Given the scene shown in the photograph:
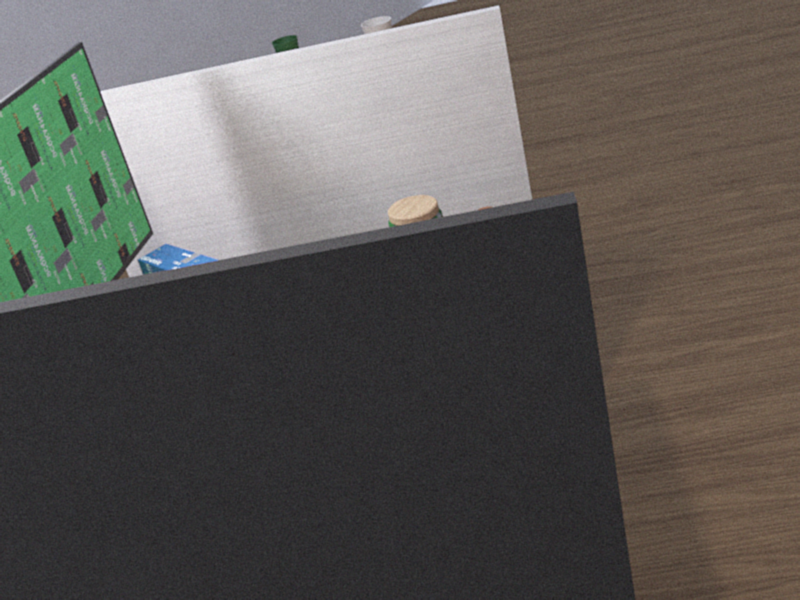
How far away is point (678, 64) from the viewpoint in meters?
4.199

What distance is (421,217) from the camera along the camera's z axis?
1.577 metres

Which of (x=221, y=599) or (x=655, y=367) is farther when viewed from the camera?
(x=655, y=367)

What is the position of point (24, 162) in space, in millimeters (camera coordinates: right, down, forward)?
(-518, -190, 1447)

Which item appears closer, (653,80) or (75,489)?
(75,489)

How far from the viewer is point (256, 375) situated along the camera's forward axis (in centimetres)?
87.9

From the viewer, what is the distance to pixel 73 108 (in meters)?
1.583

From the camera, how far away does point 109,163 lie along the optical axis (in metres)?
1.671

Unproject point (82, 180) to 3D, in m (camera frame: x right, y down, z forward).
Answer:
(-0.481, -0.181, 1.588)

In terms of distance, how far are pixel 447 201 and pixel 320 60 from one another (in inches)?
14.35

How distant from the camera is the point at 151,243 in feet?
6.832

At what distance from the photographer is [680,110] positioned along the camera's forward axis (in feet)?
12.450

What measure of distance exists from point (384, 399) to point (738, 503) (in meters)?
1.386

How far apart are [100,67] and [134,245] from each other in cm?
274.0

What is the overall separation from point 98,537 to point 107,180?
0.822 m

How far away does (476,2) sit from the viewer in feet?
18.578

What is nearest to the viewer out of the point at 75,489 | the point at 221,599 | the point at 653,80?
the point at 75,489

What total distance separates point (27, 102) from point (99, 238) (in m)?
0.243

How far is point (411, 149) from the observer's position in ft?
6.491

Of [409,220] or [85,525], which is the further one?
[409,220]

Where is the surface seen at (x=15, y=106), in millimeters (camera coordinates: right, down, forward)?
(-528, -266, 1440)

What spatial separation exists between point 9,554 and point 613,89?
3.523m

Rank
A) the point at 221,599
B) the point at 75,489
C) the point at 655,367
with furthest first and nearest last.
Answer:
1. the point at 655,367
2. the point at 221,599
3. the point at 75,489
